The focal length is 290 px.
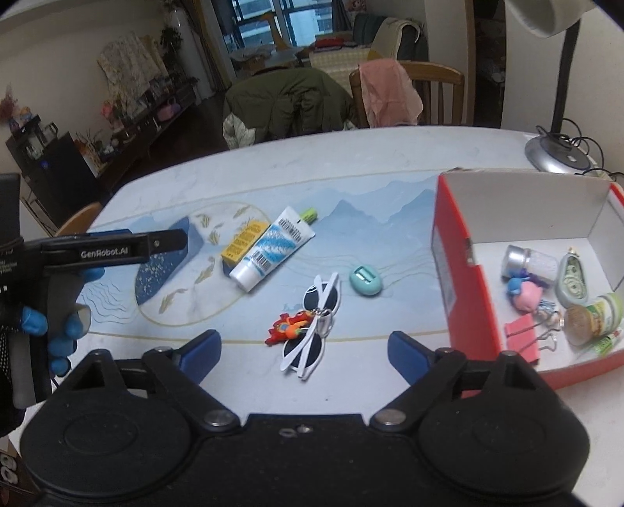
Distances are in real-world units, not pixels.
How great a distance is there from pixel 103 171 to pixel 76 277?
278.1 centimetres

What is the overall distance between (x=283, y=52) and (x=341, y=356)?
427.6cm

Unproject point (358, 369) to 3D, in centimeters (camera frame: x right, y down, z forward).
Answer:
(5.0, 9.9, 26.9)

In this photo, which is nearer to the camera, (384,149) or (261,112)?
(384,149)

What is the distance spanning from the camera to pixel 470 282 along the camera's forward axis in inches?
8.02

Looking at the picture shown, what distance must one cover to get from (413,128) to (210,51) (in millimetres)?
4670

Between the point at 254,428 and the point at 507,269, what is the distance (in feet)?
1.036

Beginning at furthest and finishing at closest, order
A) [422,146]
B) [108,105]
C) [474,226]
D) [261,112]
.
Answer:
[108,105] → [261,112] → [422,146] → [474,226]

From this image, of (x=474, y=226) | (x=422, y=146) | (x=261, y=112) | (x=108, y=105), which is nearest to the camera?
(x=474, y=226)

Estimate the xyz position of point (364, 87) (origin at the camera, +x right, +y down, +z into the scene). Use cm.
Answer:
(21.0, -66.2, 91.0)

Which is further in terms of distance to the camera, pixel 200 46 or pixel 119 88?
pixel 200 46

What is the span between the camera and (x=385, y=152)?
497mm

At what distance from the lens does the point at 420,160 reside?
0.462m

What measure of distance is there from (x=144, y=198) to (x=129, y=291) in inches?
11.52

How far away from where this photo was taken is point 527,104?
0.656m

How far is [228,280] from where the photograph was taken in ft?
1.238

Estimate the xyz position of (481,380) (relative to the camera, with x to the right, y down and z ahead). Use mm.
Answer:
(58, 37, 78)

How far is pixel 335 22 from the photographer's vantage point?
324.3 centimetres

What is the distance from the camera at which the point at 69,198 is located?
5.588 ft

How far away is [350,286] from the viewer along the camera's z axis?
33.3 centimetres

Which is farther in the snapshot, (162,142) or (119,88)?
(162,142)

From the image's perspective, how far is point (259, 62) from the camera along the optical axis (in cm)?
264.9

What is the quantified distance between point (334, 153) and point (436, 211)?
29.7 cm
